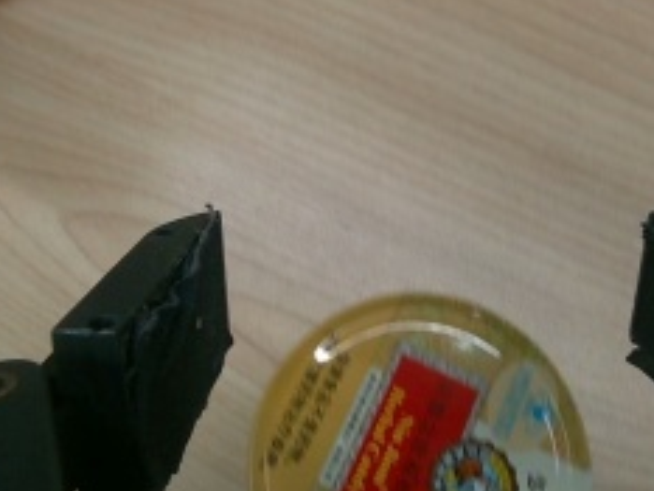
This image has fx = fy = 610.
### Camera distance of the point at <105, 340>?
0.066 m

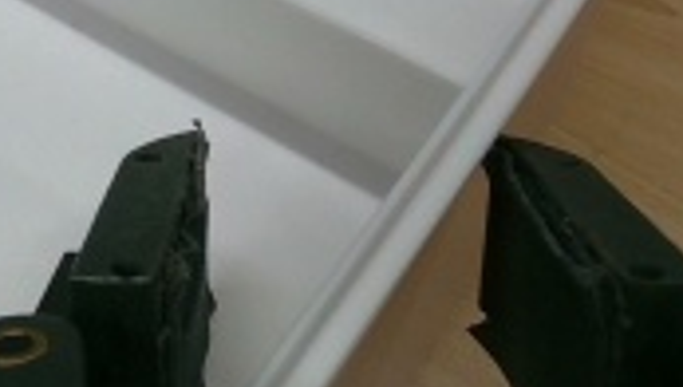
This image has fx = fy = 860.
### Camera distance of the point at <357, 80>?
0.110 m

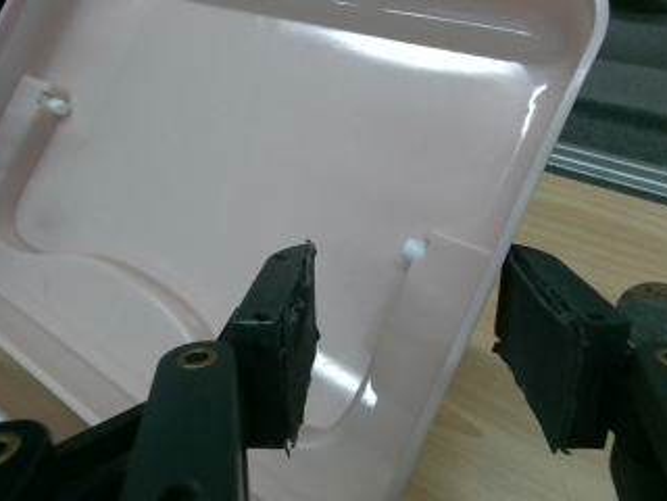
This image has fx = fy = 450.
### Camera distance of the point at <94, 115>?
0.197 m

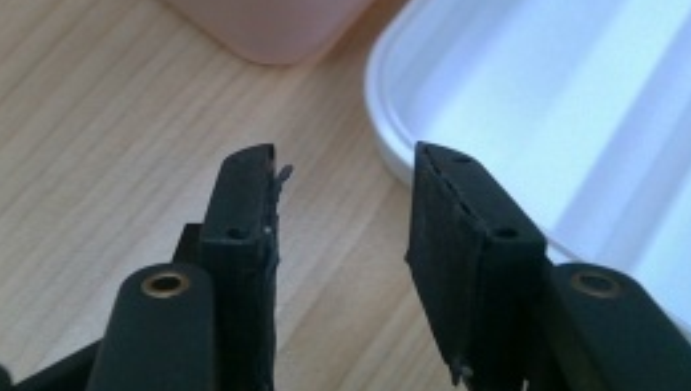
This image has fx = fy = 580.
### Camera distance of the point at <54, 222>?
0.156 m

